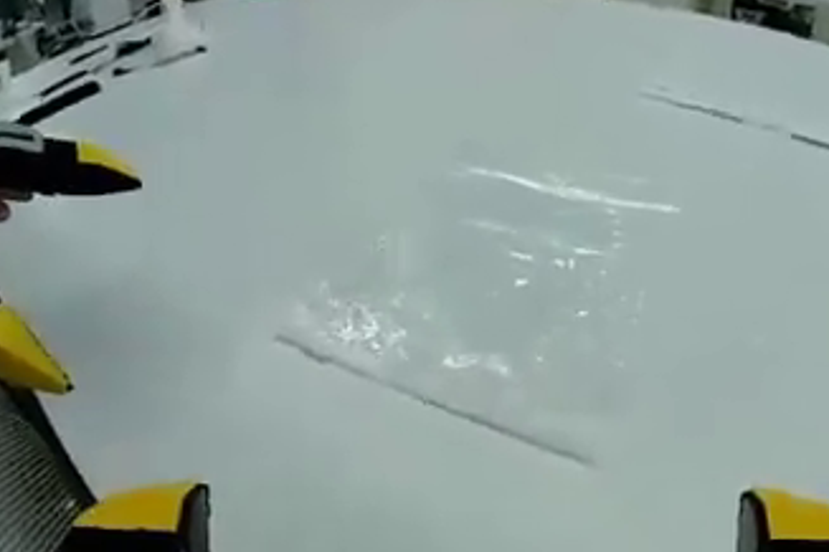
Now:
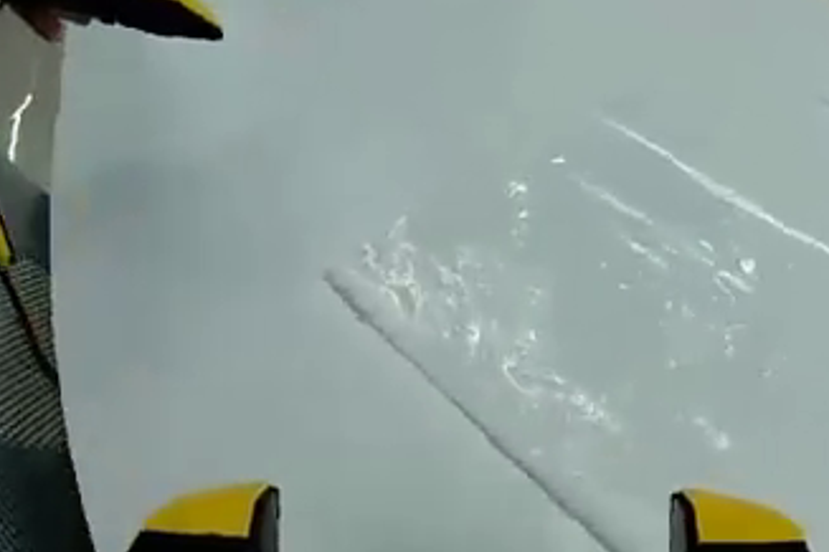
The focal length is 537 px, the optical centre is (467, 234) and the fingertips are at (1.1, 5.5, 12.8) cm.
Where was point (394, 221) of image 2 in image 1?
[317, 285]
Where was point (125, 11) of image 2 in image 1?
[60, 182]
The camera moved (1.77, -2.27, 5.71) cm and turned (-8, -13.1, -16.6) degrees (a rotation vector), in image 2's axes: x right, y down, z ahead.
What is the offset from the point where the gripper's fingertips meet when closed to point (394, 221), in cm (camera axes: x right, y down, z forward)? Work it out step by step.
Same point in image 1: (317, 285)
Lens distortion: too large to triangulate
Depth ≈ 24.7 cm
Right of the camera = (x - centre x) × depth / focal length = (394 - 467) × 24.7 / 537 = -3.4 cm
Down from the camera = (y - centre y) × depth / focal length = (221 - 234) × 24.7 / 537 = -0.6 cm
From the fingertips = (right, down, depth) - fingertips = (-3.4, -0.6, 24.7) - (1.1, 5.5, 12.8) = (-4.5, -6.1, 11.9) cm
Between the fingers? no
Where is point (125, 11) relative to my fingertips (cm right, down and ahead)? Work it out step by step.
Same point in image 1: (60, 182)
Lens distortion: too large to triangulate
Depth ≈ 19.8 cm
Right of the camera ≈ -16.0 cm
Down from the camera ≈ -10.5 cm
From the fingertips = (right, down, depth) - fingertips = (-16.0, -10.5, 19.8) - (1.1, 5.5, 12.8) = (-17.1, -16.0, 7.0) cm
Between the fingers? no
